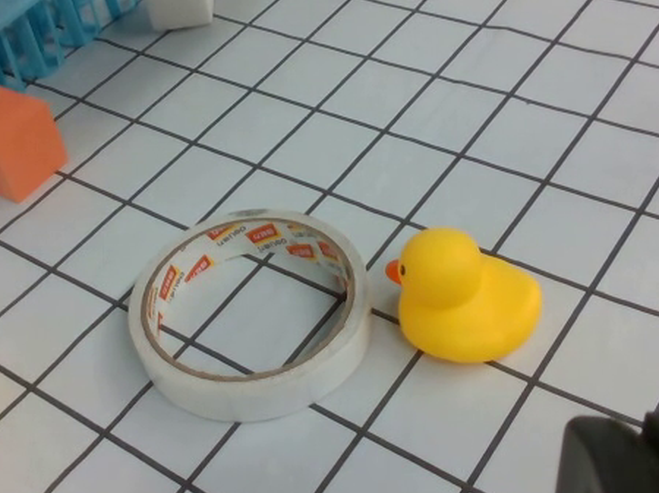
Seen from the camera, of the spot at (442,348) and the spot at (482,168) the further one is the spot at (482,168).
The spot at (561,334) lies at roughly 32.9 centimeters from the camera.
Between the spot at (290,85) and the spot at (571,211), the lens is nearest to the spot at (571,211).
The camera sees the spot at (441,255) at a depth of 30.3 centimeters.
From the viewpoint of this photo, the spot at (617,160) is 39.6 centimeters away.
